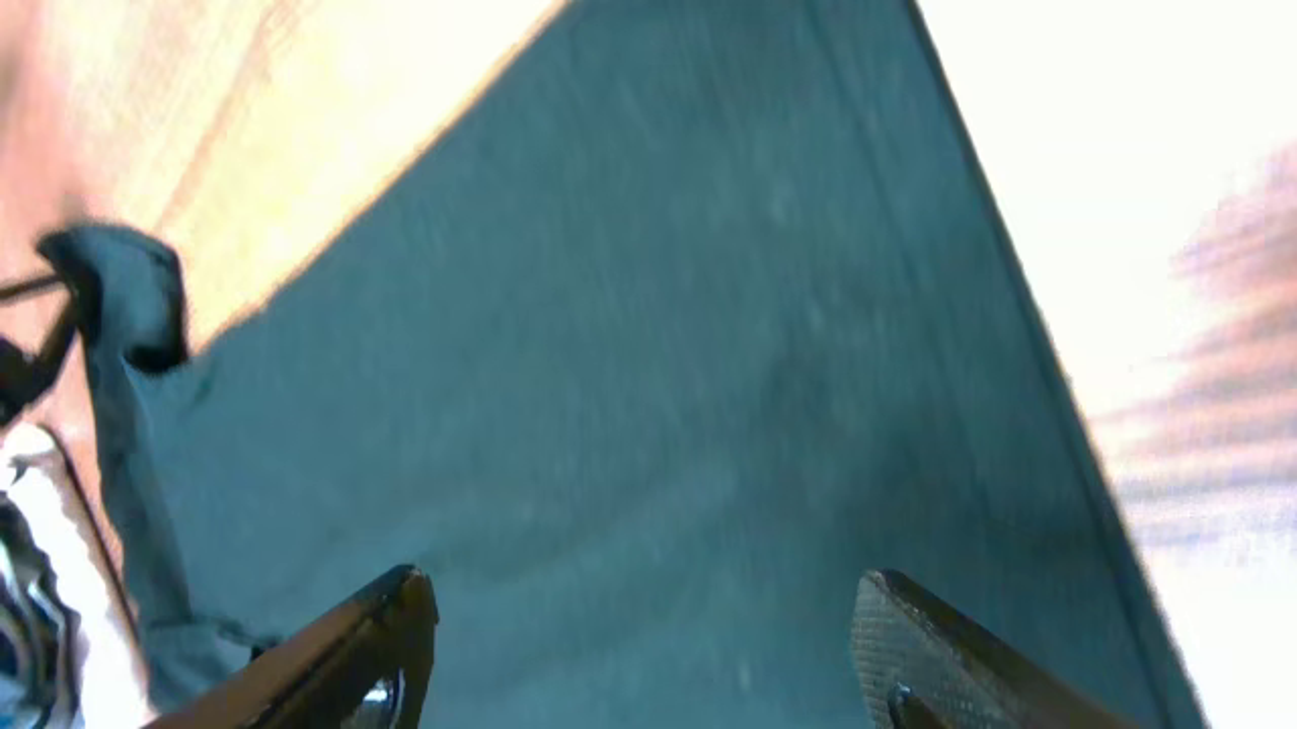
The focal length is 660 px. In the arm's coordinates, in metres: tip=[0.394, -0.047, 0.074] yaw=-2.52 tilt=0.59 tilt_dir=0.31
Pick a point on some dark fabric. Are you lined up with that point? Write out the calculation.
Dark fabric: at (645, 385)
Spot straight below the gripper: (824, 432)
Gap right in the image: about -0.053 m
Gap up in the image: about 0.003 m
Image right, in the arm's axes = (cos(yaw), sin(yaw)) = (cos(-2.52), sin(-2.52)) = (-0.813, -0.582)
Image up, in the arm's axes = (-sin(yaw), cos(yaw)) = (0.582, -0.813)
Move = gap right * image right + gap up * image up = -0.053 * (-0.813, -0.582) + 0.003 * (0.582, -0.813) = (0.045, 0.028) m
New position = tip + move = (0.394, -0.047) + (0.045, 0.028) = (0.439, -0.019) m
Distance to move = sqrt(0.045^2 + 0.028^2) = 0.053 m
Lined up (within 0.02 m)? 0.053 >= 0.02, so no
